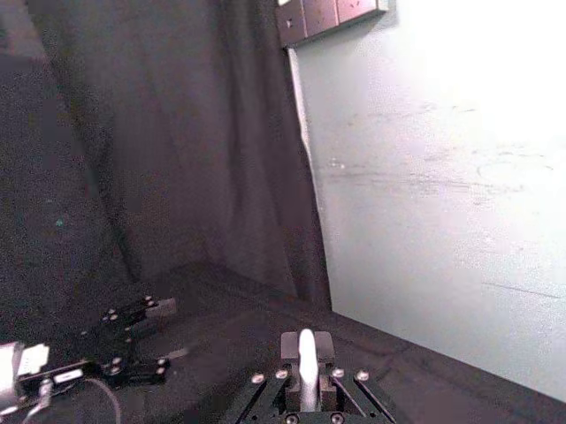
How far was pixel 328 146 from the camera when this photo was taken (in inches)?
34.01

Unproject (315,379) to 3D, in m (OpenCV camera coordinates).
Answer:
(0.013, 0.064, 0.133)

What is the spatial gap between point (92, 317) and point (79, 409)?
0.28 meters

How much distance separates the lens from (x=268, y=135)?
879 millimetres

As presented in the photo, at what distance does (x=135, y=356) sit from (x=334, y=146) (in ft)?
2.12

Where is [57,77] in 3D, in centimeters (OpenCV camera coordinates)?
(-43.4, -26.2, 66.7)

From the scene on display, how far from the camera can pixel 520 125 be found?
1.832ft

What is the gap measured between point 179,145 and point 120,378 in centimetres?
58.5

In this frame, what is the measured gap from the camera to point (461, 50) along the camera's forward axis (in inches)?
23.18

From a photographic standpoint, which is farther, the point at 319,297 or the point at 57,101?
the point at 319,297

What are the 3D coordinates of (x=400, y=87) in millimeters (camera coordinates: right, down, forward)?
(232, -247, 685)

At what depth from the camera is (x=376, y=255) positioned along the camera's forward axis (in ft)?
2.79

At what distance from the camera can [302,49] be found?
83.1 centimetres

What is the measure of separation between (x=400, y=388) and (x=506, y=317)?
0.40 metres

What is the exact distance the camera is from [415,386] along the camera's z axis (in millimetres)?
388

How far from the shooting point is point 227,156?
0.87 metres

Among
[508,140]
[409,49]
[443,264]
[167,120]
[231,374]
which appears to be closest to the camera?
[231,374]

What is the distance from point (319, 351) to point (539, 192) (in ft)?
1.94

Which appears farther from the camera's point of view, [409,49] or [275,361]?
[409,49]

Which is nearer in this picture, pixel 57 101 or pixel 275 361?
pixel 275 361

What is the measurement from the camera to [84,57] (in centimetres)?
68.9

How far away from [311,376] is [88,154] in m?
0.74

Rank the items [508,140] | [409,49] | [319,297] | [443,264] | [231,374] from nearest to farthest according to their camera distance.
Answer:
[231,374], [508,140], [409,49], [443,264], [319,297]
